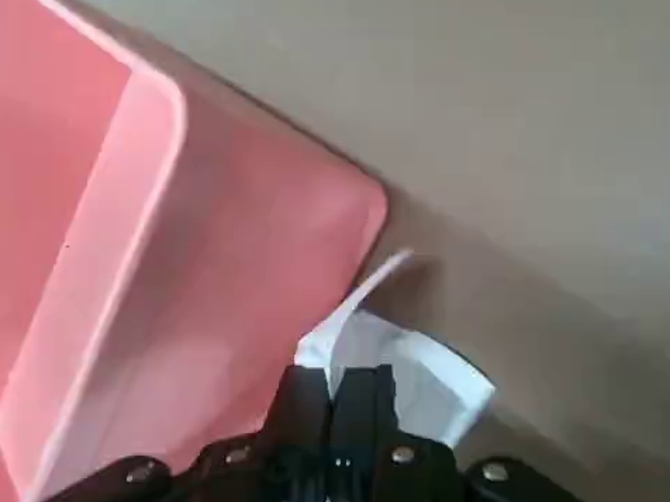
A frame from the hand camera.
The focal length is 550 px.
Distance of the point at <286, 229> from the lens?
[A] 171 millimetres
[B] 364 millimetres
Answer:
[A] 171 millimetres
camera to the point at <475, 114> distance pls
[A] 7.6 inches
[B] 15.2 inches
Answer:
[A] 7.6 inches
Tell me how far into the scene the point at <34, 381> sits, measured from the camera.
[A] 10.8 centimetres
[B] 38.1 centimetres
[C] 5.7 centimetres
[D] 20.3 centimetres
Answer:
[B] 38.1 centimetres
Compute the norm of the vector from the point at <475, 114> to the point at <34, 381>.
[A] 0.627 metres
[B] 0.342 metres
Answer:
[B] 0.342 metres
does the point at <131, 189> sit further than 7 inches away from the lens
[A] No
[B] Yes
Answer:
[B] Yes
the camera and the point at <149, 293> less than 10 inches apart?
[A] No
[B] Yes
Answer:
[B] Yes
